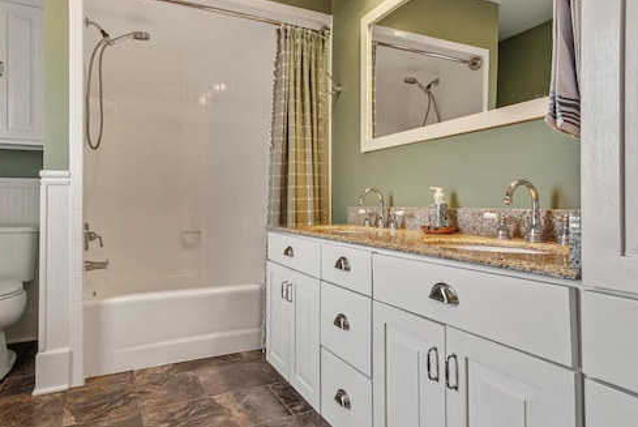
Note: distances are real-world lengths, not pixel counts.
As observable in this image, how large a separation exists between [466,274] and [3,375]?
7.64 feet

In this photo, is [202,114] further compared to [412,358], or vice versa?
[202,114]

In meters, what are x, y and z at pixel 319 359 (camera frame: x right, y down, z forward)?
(-0.01, 0.59, 1.59)

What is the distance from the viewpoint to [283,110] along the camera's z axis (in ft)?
7.57

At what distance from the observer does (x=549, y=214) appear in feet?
4.45

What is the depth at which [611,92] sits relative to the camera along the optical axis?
71 cm

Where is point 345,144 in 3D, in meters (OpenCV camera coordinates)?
(0.15, -0.43, 2.42)

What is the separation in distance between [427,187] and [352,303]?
0.73m

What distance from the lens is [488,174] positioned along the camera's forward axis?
5.13ft

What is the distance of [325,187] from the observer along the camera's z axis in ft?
8.15

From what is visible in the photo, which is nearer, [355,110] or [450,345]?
[450,345]

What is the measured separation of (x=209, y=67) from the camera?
118 inches

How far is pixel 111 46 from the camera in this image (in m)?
2.60

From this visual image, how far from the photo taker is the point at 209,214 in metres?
3.10

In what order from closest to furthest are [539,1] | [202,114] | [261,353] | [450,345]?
[450,345] → [539,1] → [261,353] → [202,114]

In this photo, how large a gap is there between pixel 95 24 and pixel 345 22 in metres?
1.55

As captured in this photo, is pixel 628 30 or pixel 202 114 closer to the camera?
pixel 628 30

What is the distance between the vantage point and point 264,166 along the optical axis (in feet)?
10.7

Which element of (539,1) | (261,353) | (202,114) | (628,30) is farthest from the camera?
(202,114)

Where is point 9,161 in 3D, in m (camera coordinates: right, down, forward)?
(-2.06, -0.35, 2.37)

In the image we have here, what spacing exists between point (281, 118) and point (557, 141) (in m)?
1.45

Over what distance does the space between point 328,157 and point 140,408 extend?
1729 mm

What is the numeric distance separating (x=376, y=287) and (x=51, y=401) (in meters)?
1.64
